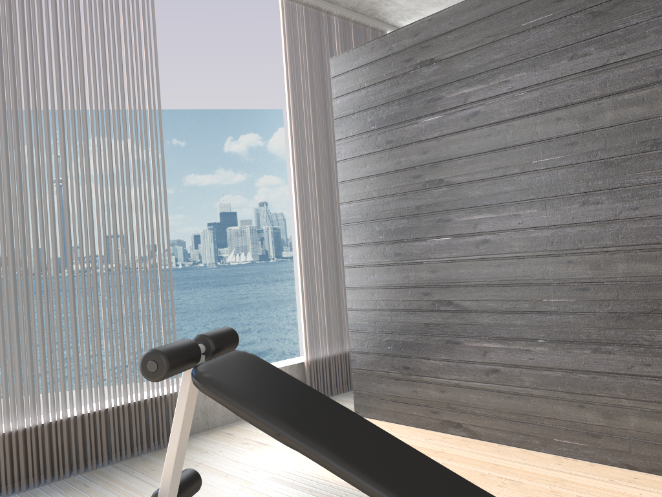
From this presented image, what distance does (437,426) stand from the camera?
9.81 feet

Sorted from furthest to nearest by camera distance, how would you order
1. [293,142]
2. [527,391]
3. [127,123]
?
[127,123] → [293,142] → [527,391]

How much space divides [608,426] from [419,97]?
1.78 metres

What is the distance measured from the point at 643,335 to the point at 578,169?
0.72 meters

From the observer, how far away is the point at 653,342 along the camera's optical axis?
2245mm

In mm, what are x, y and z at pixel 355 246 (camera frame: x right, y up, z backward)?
(146, 13, -3352)

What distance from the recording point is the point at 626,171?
229cm

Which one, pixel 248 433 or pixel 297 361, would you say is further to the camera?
pixel 297 361

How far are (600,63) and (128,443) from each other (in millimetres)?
2808

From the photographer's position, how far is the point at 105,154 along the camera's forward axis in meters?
2.91

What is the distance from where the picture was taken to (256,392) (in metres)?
1.47

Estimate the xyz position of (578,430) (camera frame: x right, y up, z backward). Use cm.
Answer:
(107, -78, -247)

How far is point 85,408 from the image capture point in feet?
9.07

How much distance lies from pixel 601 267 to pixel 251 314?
1207 inches

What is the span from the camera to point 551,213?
252 centimetres

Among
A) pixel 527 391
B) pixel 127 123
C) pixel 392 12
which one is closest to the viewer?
pixel 527 391

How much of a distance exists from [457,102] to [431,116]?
0.16 metres

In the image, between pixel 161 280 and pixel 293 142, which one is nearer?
pixel 161 280

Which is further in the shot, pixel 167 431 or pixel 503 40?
pixel 167 431

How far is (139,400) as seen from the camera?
9.98ft

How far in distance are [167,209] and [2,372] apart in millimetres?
1118

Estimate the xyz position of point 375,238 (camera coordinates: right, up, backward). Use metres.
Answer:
(0.25, 0.06, -3.24)

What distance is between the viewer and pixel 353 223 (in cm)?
336
